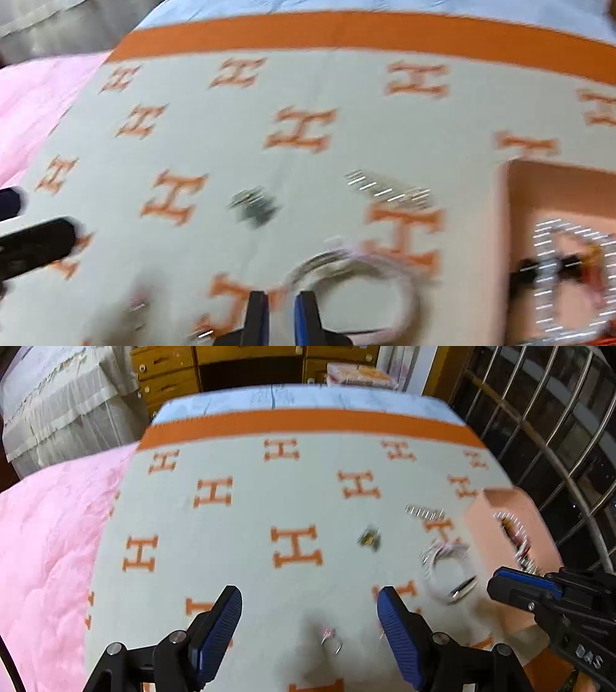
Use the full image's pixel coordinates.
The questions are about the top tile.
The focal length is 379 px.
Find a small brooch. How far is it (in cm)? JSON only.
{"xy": [256, 205], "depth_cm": 25.5}
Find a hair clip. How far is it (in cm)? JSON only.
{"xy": [387, 190], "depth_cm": 24.1}
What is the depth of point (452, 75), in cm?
28.4
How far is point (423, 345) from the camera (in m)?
0.182
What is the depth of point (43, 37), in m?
1.506
